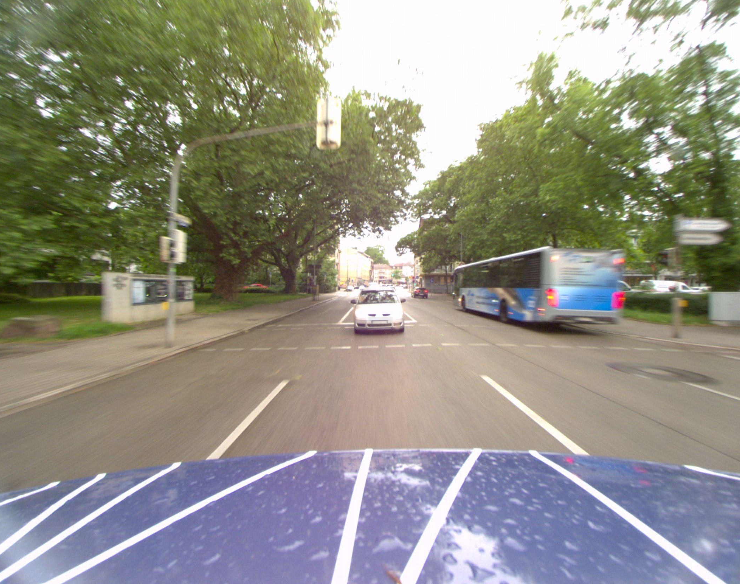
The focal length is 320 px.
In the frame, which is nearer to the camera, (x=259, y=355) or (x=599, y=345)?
(x=259, y=355)

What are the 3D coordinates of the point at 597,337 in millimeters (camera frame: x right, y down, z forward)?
(7807, 1563, 11042)

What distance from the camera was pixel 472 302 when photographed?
18.0 m

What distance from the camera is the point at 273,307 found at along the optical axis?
22.2m

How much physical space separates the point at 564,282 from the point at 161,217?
1591 cm

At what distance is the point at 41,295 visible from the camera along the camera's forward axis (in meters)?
25.0

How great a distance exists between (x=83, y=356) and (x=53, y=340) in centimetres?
217

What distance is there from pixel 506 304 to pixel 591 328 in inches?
135

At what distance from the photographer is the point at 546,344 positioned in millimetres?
9288

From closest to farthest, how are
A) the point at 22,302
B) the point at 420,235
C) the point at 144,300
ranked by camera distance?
the point at 144,300, the point at 22,302, the point at 420,235

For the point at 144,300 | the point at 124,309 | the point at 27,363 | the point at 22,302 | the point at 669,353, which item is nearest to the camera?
the point at 27,363

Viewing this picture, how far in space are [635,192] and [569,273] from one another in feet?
37.2

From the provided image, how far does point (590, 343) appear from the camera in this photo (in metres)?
9.72

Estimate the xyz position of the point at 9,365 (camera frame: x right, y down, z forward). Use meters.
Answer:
(-7.57, 1.55, 6.73)

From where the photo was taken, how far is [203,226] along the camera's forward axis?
2197 centimetres

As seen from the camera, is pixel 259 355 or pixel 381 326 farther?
pixel 381 326

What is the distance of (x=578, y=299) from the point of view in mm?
9876

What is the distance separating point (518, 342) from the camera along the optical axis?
9567 mm

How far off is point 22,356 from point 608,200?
21929mm

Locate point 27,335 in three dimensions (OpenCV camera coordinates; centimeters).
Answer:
(-890, 113, 833)

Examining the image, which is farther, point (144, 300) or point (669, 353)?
point (144, 300)

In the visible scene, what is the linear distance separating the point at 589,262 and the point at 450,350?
18.1 feet

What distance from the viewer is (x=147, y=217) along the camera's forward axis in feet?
45.6
